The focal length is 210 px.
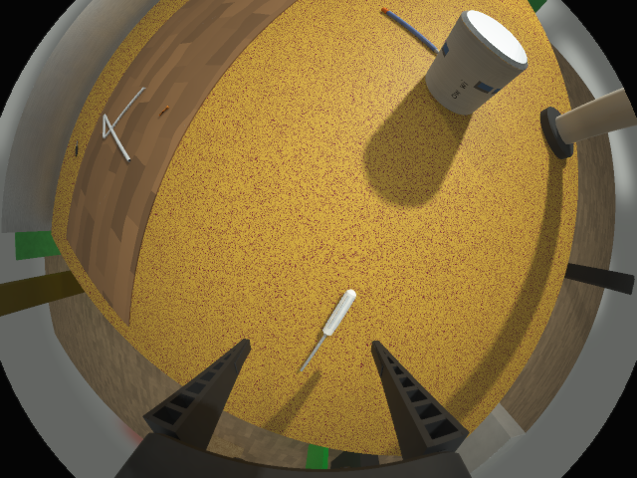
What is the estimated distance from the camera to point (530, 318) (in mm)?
183

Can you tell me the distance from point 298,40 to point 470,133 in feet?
0.791

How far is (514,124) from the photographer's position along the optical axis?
172 mm

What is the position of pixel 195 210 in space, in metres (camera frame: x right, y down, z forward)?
(-0.134, -0.031, 0.204)

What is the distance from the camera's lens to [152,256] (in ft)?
0.693

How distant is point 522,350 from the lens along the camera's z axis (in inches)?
7.28

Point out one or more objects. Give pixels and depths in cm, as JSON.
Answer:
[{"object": "can", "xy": [467, 72], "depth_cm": 11.3}, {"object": "pen", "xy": [411, 30], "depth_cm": 16.8}, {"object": "screwdriver", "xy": [333, 320], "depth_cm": 18.8}]

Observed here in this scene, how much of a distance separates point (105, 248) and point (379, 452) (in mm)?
553

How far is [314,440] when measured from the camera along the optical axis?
0.212 m

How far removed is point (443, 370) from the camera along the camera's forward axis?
19.5 centimetres

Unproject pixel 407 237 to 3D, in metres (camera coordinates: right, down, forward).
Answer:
(0.085, -0.001, 0.191)

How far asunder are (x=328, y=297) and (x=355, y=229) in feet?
0.228

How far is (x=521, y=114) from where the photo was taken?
0.552 feet

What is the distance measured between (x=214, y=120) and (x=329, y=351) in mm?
286

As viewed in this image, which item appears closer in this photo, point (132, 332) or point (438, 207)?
point (438, 207)

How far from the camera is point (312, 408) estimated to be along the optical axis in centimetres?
20.8
